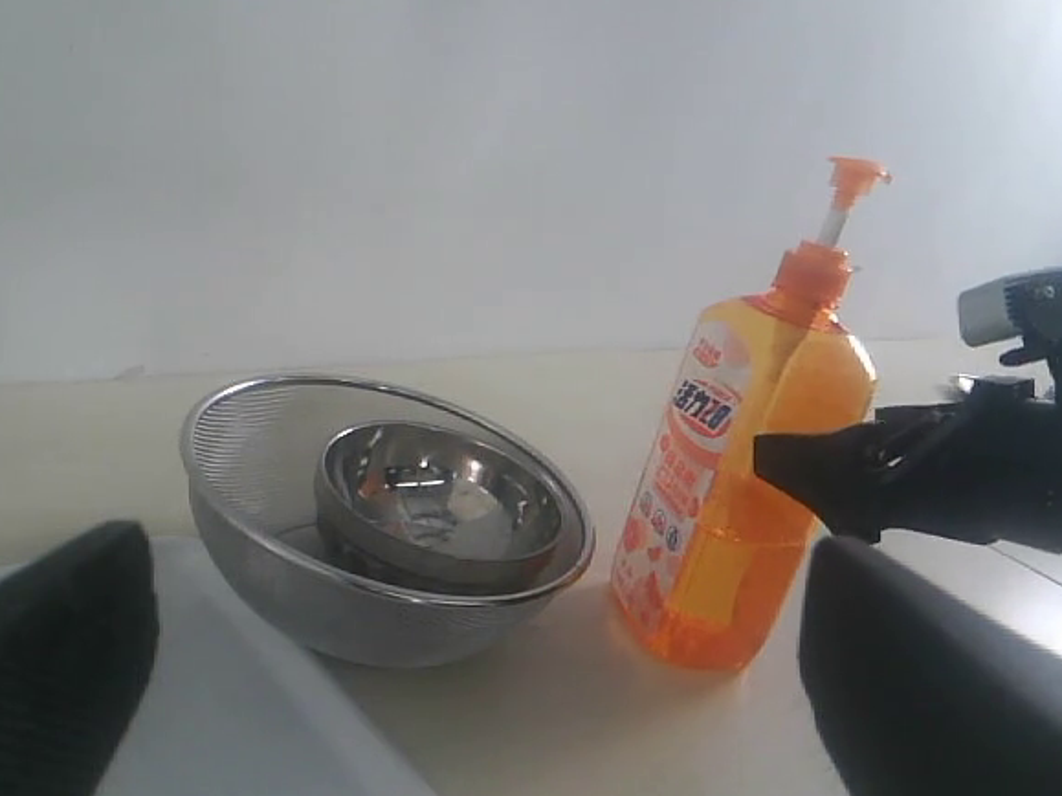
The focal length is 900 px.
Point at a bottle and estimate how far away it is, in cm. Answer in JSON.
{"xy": [712, 543], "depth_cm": 45.5}
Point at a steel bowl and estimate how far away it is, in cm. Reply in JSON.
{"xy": [255, 437], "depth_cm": 44.9}
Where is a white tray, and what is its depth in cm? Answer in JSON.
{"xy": [248, 762], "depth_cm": 36.6}
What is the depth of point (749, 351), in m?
0.434
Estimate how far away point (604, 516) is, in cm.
65.3
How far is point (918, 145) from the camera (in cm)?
130.2
